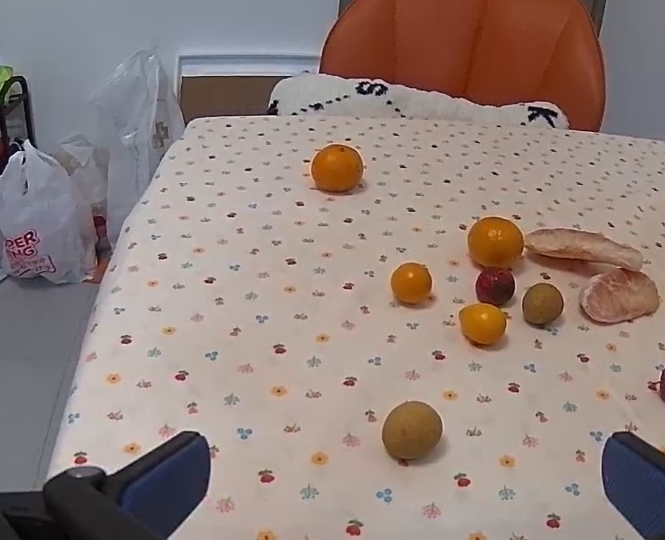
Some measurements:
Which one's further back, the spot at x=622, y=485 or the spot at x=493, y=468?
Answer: The spot at x=493, y=468.
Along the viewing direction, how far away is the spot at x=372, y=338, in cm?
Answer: 33.9 cm.
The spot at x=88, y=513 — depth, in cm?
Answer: 8.2 cm.
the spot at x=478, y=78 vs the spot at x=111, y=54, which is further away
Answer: The spot at x=111, y=54.
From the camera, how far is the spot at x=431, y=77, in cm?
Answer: 98.7 cm.
